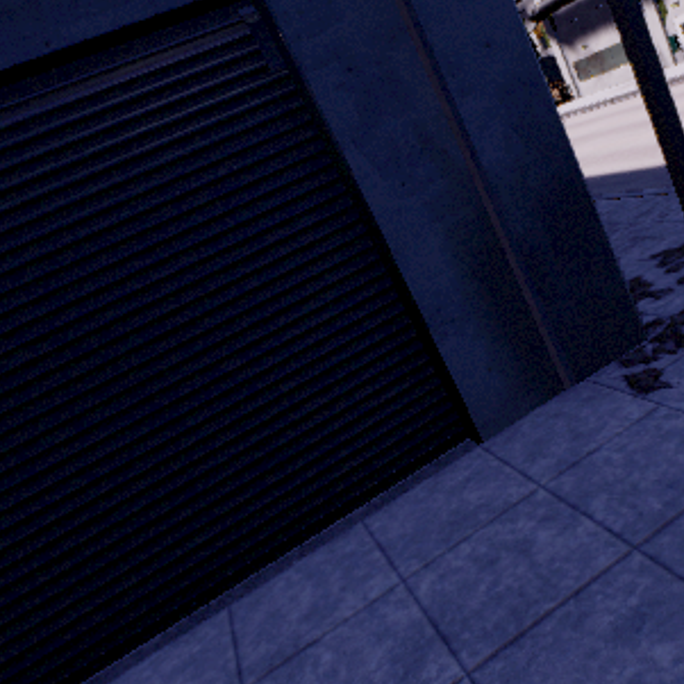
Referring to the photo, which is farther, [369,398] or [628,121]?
[628,121]

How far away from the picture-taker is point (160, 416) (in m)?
6.61

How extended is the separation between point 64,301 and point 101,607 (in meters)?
2.59

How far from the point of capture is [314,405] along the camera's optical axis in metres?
6.88

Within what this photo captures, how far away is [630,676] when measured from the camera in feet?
11.4

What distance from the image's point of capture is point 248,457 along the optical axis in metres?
6.81

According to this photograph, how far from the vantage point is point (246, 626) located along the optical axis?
5956mm

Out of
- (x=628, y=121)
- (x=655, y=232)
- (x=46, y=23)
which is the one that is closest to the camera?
(x=46, y=23)

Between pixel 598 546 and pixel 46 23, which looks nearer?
pixel 598 546

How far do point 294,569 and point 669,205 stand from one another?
8.61 metres

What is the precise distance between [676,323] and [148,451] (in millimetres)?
5094

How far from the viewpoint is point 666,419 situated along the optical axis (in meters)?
5.41

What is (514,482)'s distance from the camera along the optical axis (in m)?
5.77

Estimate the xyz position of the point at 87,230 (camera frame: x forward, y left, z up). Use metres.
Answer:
(6.31, 1.94, 0.90)

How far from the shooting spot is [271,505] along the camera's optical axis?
6915 millimetres

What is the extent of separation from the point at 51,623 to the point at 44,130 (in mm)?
3976

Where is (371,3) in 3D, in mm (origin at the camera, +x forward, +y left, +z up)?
(6175, -287, 2892)

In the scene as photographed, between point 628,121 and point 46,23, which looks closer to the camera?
point 46,23

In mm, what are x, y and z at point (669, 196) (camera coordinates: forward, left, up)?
(11750, -5715, 2541)

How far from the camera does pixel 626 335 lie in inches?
271

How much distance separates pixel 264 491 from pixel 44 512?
171 cm

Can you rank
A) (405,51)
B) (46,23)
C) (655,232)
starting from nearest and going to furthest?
(46,23) → (405,51) → (655,232)

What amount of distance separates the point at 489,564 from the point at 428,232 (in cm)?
299
